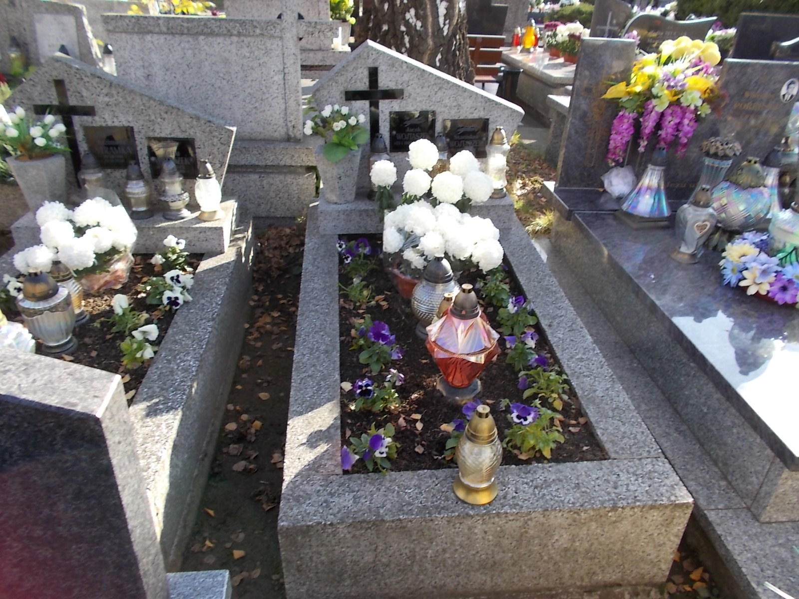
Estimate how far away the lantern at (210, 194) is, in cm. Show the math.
Edge pixels: (205, 160), (210, 221)
Actual size ~ 24.6 cm
Apparent size = sqrt((210 - 205)**2 + (221 - 160)**2) = 61 px
Focal length ~ 600 px
Depth = focal length * actual size / apparent size = 600 * 24.6 / 61 = 242.0 cm
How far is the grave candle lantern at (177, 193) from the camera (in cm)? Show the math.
Edge pixels: (167, 157), (179, 220)
Actual size ~ 26.6 cm
Apparent size = sqrt((179 - 167)**2 + (220 - 157)**2) = 64 px
Depth = focal length * actual size / apparent size = 600 * 26.6 / 64 = 249.4 cm
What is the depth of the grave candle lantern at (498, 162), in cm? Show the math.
Edge pixels: (500, 126), (493, 198)
Actual size ~ 31.3 cm
Apparent size = sqrt((500 - 493)**2 + (198 - 126)**2) = 72 px
Depth = focal length * actual size / apparent size = 600 * 31.3 / 72 = 260.8 cm
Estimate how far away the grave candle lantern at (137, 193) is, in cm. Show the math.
Edge pixels: (133, 161), (141, 219)
Actual size ~ 23.7 cm
Apparent size = sqrt((141 - 133)**2 + (219 - 161)**2) = 59 px
Depth = focal length * actual size / apparent size = 600 * 23.7 / 59 = 241.0 cm
